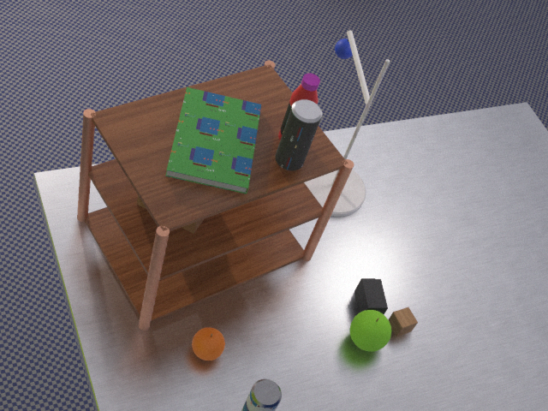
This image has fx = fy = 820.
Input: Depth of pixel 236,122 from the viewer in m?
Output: 1.48
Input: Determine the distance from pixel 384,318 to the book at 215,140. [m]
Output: 0.49
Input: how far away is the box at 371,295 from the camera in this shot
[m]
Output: 1.65
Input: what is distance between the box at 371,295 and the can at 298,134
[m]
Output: 0.43
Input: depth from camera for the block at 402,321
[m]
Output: 1.65
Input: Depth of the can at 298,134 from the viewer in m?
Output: 1.38
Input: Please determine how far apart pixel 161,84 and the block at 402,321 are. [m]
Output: 1.52
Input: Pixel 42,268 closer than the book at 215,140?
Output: No
